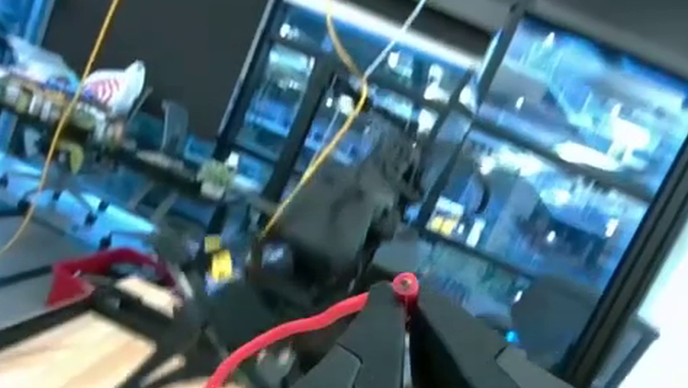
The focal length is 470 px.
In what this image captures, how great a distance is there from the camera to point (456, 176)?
3.39 m

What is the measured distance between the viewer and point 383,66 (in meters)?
3.33

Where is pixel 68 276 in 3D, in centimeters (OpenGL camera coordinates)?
(-124.5, -37.6, -211.5)

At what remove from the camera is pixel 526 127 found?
3.32 meters

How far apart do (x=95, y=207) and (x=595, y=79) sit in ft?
12.04

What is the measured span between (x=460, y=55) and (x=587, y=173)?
1.22 m

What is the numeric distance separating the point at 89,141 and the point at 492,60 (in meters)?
2.56

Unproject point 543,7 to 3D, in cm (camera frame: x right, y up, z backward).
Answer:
(129.7, 120.2, -309.0)

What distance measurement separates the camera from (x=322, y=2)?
3371mm

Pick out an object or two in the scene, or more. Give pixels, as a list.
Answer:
- red cord (306, 324)

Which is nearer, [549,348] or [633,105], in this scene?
[549,348]

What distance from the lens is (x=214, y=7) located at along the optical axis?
3440mm

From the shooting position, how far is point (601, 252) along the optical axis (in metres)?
3.33

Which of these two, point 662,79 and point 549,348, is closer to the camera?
point 549,348

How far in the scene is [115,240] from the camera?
309.7 cm

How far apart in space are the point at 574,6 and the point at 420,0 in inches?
38.94

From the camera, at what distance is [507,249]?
3.38 metres
